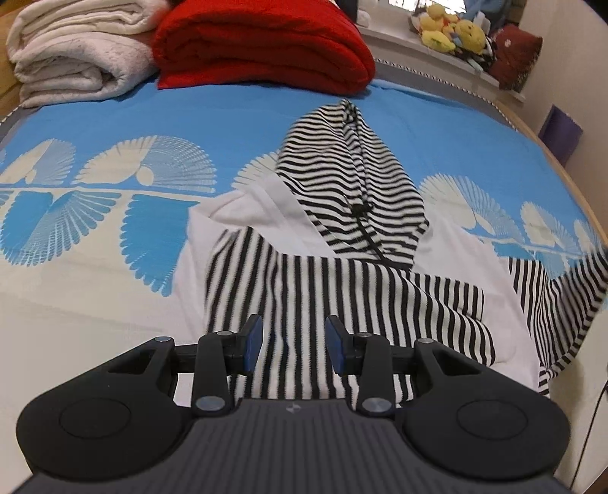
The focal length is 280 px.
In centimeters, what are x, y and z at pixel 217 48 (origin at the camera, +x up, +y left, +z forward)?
(50.0, 19.6, 53.9)

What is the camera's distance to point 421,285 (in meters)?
0.344

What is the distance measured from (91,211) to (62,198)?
9.2 centimetres

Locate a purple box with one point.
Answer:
[561,133]

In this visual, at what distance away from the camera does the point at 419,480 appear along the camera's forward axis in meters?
0.035

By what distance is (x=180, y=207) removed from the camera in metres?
0.374

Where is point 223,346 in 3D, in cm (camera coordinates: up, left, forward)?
(-3.3, 2.6, 9.2)

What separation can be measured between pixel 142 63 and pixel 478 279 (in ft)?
2.900

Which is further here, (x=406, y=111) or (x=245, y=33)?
(x=406, y=111)

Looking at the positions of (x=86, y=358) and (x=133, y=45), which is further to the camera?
(x=133, y=45)

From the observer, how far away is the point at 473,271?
0.368 m

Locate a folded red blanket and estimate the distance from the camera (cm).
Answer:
(262, 45), 54.1 cm

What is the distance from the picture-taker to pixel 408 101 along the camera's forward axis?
73.5 centimetres

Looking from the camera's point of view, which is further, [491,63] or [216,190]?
[491,63]

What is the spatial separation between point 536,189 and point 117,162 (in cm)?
103.4

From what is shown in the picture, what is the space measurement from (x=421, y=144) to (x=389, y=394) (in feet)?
2.115

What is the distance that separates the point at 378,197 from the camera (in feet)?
1.385

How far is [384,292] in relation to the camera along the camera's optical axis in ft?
1.075

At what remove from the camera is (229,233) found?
33.3cm

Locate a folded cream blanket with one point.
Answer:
(79, 53)
